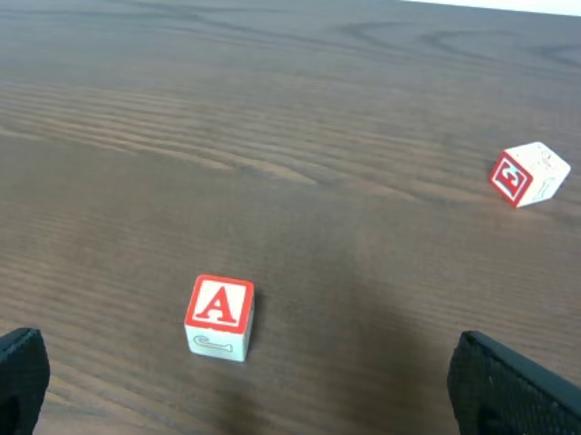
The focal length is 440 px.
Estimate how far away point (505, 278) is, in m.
0.263
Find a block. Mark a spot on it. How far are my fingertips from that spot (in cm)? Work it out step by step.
Where the fingertips would meet: at (239, 353), depth ≈ 9.5 cm
Block: at (218, 323), depth ≈ 21.3 cm
Ahead = object depth - fingertip depth = 21.3 - 9.5 = 11.8 cm
Right of the fingertips ≈ -1.1 cm
Down from the fingertips ≈ 2.7 cm
Distance = √(ahead² + right² + down²) = √(11.8² + (-1.1)² + 2.7²) = 12.2 cm
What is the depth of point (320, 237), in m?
0.286
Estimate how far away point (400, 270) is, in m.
0.268
